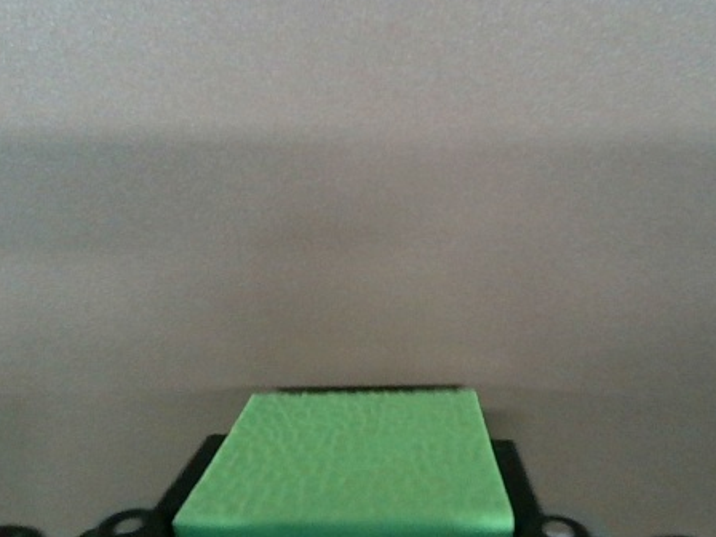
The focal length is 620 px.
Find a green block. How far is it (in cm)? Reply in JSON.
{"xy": [347, 509], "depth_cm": 11.4}
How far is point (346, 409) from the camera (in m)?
0.152
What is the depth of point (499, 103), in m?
0.145
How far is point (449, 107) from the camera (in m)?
0.146
